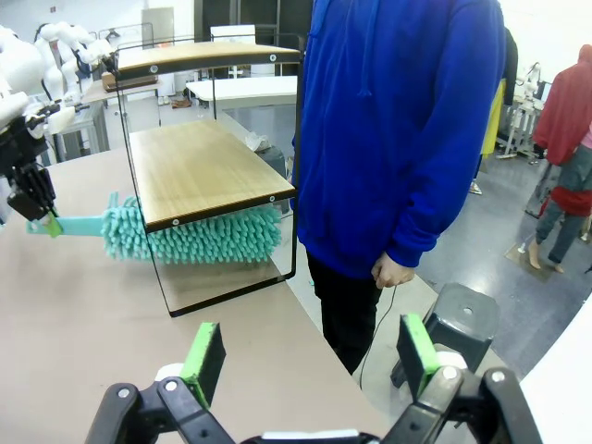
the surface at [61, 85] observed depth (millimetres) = 1626
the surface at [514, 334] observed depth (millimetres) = 1407
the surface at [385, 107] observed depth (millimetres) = 470
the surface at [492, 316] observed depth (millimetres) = 1047
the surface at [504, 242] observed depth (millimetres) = 2086
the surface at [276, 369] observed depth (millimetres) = 396
